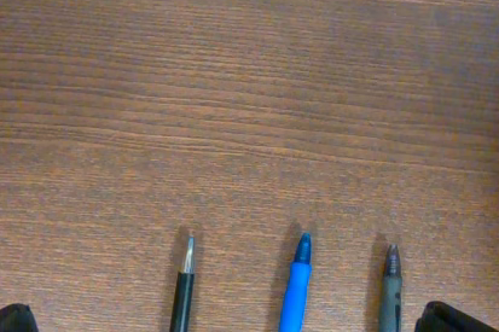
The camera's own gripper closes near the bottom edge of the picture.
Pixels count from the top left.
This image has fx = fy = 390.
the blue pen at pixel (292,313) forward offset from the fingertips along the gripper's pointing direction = 86mm.
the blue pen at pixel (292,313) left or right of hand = Right.
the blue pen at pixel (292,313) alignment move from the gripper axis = Right: 33mm; down: 80mm.
